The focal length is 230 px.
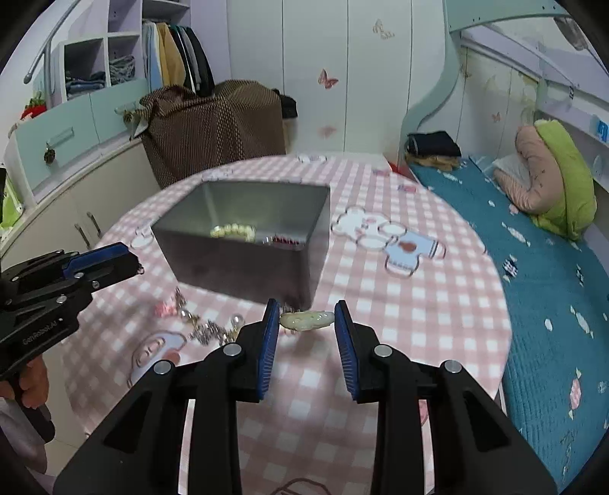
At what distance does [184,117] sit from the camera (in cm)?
71.7

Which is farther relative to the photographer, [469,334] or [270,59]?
[270,59]

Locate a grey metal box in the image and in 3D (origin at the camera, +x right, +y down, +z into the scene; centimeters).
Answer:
(244, 267), at (-4.4, 1.4, 16.7)

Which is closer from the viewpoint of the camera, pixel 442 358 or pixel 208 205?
pixel 442 358

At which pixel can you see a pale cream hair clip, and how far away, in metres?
(306, 319), 0.125 metres

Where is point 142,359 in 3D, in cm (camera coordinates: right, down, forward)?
(-13.5, 9.3, 14.6)

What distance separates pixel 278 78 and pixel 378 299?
4.919 ft

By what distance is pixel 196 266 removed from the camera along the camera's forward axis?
0.186 meters

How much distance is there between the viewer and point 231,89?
1031 millimetres

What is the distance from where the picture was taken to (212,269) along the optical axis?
0.592ft

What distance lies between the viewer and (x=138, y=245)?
10.41 inches

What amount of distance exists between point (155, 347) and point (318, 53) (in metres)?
1.551

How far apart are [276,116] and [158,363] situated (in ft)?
3.790

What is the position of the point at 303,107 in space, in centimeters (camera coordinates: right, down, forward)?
(-0.8, -88.8, 130.1)

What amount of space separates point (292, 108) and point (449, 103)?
39.96 inches

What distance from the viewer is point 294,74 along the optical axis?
1.159 meters

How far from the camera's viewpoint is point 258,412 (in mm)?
123

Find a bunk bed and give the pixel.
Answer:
(552,267)

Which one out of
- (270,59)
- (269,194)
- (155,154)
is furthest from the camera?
(270,59)

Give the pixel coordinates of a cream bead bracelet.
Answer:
(233, 230)

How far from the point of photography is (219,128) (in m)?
0.715
